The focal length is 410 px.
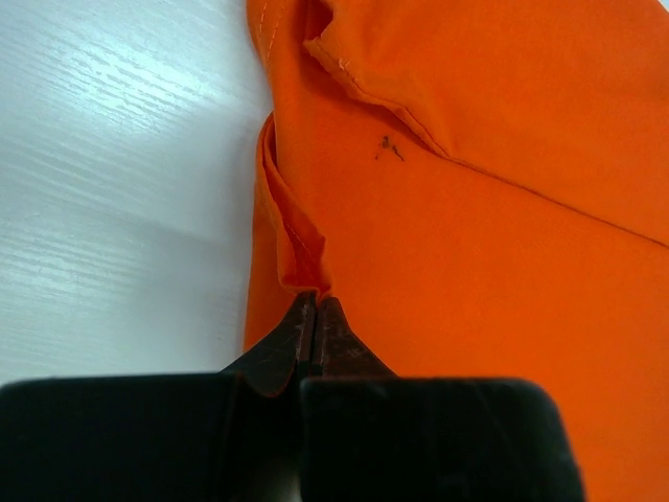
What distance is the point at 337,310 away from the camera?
4.83 inches

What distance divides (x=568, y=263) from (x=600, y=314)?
54 mm

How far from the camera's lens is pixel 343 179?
192 mm

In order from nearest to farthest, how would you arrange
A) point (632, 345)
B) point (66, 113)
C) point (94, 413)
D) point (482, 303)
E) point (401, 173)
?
point (94, 413)
point (66, 113)
point (401, 173)
point (482, 303)
point (632, 345)

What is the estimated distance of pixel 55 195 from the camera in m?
0.155

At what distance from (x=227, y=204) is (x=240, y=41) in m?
0.066

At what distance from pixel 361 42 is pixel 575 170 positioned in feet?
0.486

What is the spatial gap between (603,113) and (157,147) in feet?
0.785

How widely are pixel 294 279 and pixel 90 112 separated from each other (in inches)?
4.01

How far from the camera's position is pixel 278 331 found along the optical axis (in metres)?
0.105

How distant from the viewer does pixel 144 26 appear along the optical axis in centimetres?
15.0

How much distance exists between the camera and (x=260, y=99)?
0.170 meters

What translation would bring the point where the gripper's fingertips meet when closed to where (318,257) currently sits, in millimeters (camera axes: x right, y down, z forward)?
(-3, -16, 32)

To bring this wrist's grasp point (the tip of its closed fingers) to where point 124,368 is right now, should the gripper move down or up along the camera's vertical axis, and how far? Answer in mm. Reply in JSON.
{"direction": "down", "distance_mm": 33}

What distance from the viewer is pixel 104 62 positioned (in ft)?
0.489

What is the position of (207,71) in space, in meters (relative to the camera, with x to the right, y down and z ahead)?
(-0.051, -0.073, 0.161)

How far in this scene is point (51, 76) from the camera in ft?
0.476

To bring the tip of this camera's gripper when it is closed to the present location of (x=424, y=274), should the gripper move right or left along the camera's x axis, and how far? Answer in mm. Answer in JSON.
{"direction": "right", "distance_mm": 52}

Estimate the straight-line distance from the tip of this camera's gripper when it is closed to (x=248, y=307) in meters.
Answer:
0.054

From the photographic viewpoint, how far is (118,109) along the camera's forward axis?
154 millimetres

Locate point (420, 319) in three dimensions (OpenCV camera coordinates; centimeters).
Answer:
(4.5, 3.4, 22.4)

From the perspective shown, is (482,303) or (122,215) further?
(482,303)

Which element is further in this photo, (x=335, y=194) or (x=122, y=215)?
(x=335, y=194)

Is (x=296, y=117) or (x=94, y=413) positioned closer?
(x=94, y=413)

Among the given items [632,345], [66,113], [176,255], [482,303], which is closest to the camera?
[66,113]

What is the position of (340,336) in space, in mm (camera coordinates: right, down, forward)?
(1, 19, 100)

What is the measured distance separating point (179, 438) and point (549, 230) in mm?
254
